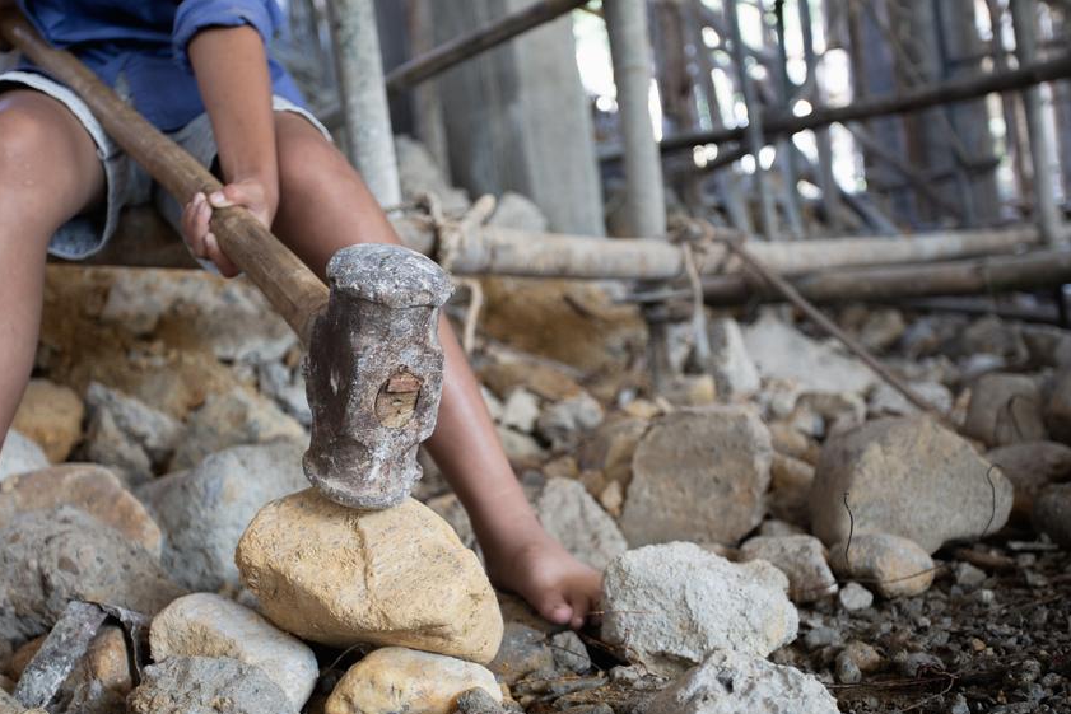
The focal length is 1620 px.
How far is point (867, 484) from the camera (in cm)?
136.4
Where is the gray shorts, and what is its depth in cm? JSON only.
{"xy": [108, 154], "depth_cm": 138.8}
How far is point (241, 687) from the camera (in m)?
1.048
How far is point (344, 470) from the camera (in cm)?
108.1
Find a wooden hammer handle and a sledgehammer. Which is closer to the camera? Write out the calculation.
Wooden hammer handle: pixel (182, 182), depth ~ 126.9 cm
Sledgehammer: pixel (331, 323), depth ~ 104.3 cm
Compare the depths: 104.3 < 126.9
Answer: sledgehammer
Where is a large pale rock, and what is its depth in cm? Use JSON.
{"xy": [369, 578], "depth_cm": 109.6}
